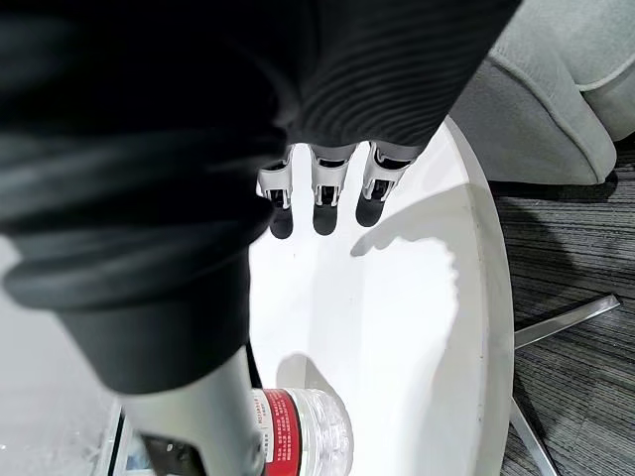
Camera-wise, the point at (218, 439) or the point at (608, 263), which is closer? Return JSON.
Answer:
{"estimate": "point at (218, 439)"}
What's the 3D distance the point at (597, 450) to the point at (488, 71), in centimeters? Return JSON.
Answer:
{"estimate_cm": 60}
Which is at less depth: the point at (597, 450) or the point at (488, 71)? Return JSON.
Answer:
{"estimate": "point at (488, 71)"}
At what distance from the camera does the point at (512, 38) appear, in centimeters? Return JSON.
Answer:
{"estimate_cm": 26}
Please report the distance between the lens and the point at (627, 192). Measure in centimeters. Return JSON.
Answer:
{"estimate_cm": 50}
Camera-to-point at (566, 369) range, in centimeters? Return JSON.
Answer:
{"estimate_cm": 52}
